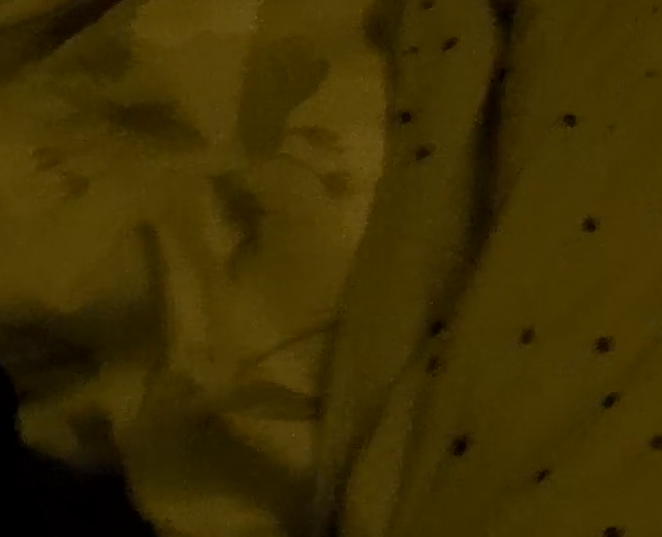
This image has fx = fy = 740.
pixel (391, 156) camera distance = 21 cm.
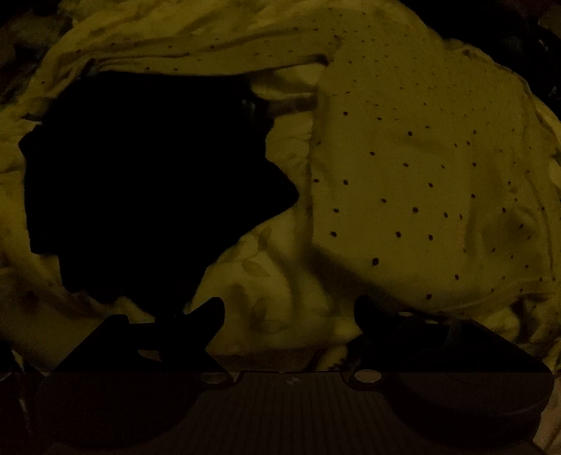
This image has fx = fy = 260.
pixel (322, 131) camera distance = 20 cm.
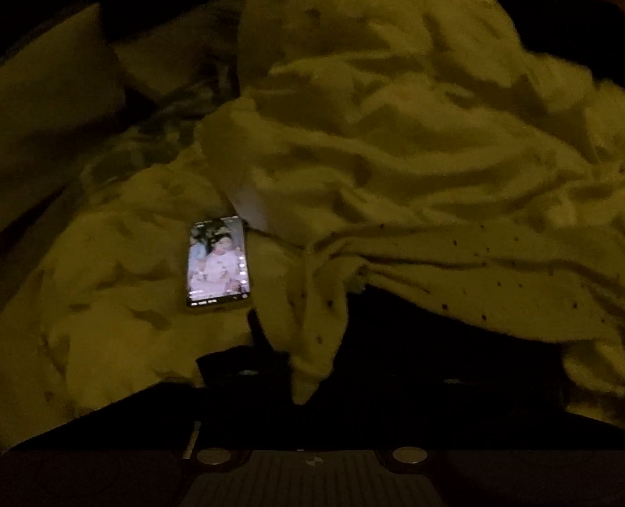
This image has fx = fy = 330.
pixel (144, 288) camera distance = 28 cm.
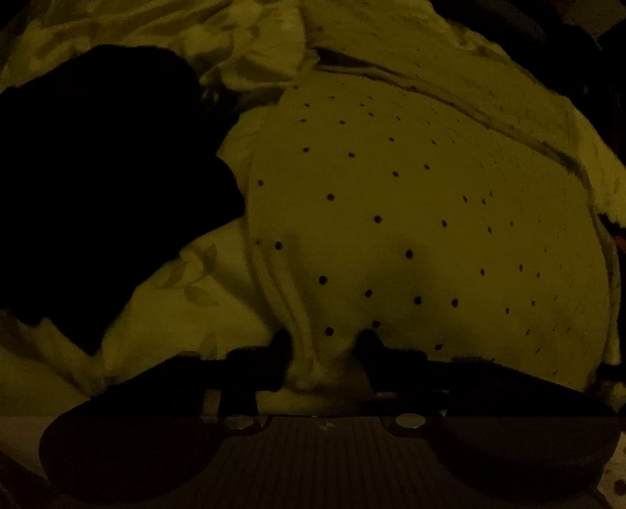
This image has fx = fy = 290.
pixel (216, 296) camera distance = 16 cm.
